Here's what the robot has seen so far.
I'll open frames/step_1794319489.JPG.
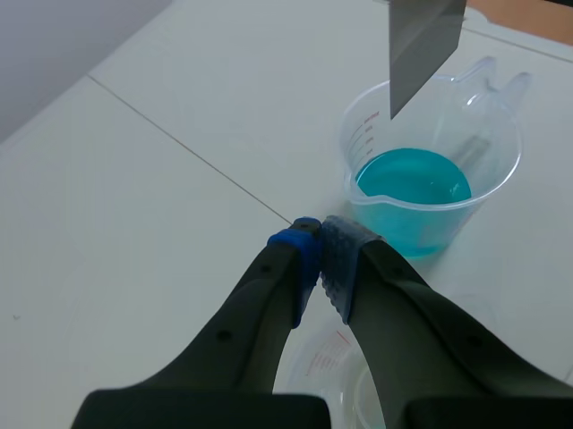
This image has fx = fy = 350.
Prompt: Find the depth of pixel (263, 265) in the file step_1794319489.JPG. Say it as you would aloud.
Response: Ten centimetres

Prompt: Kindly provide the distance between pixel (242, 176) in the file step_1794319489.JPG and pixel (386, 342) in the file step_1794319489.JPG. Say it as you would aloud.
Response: Twenty-three centimetres

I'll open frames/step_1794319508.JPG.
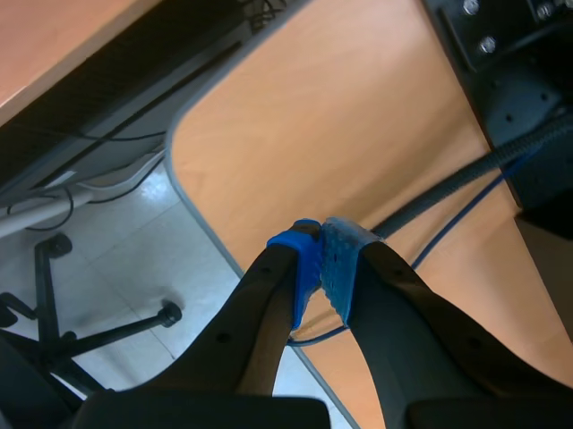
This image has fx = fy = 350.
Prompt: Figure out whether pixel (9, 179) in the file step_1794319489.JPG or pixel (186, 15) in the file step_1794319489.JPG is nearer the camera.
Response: Pixel (9, 179) in the file step_1794319489.JPG

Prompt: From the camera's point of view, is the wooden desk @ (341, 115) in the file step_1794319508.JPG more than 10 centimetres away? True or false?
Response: True

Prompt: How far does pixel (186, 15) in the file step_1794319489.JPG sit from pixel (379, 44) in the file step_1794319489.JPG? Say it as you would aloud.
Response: Twenty-four centimetres

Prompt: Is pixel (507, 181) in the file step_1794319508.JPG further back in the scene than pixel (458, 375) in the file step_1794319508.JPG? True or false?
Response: True

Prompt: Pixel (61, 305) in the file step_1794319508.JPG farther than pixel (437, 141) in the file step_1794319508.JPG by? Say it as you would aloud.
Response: Eighty-two centimetres

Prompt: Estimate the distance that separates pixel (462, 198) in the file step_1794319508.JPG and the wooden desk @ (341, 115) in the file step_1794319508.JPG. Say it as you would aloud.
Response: Thirteen centimetres

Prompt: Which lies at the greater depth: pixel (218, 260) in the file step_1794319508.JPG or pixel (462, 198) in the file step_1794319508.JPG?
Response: Pixel (218, 260) in the file step_1794319508.JPG

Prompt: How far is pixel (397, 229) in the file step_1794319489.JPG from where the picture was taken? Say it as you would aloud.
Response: Twenty-one centimetres

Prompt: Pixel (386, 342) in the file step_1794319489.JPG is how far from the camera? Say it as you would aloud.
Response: Nine centimetres

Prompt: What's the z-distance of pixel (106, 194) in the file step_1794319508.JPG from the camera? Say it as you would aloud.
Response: One hundred two centimetres

